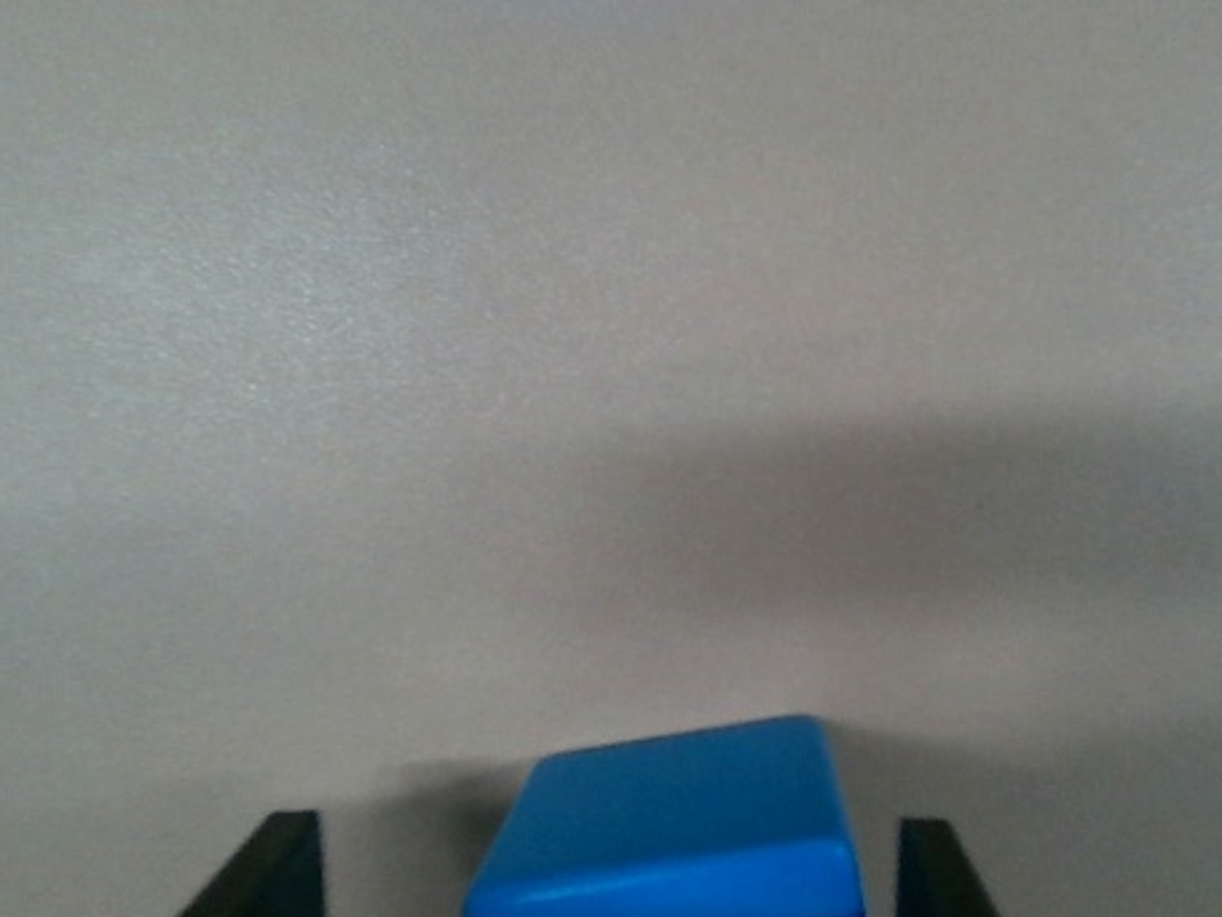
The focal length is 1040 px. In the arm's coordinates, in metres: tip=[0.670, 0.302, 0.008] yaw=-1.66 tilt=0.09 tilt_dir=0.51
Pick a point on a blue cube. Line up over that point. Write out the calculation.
Blue cube: at (663, 910)
Spot straight below the gripper: (621, 848)
Error right in the picture ≈ 0.009 m
Error up in the picture ≈ 0.008 m, ignoring height (the point only appears below the landing spot because of the viewpoint)
Picture right, in the arm's axes = (cos(yaw), sin(yaw)) = (cos(-1.66), sin(-1.66)) = (-0.089, -0.996)
Picture up, in the arm's axes = (-sin(yaw), cos(yaw)) = (0.996, -0.089)
Move = error right × picture right + error up × picture up = 0.009 × (-0.089, -0.996) + 0.008 × (0.996, -0.089) = (0.007, -0.010) m
New position = tip + move = (0.670, 0.302) + (0.007, -0.010) = (0.677, 0.292) m
Distance to move = √(0.007² + (-0.010)²) = 0.012 m
Lined up already (within 0.02 m)? 0.012 < 0.02, so yes
